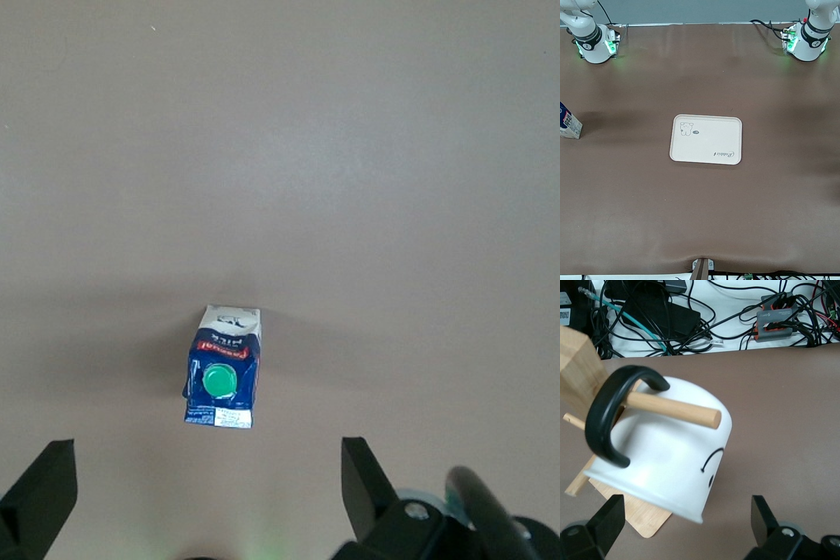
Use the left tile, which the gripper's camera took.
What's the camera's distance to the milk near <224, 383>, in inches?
17
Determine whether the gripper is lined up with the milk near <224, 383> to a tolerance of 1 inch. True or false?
false
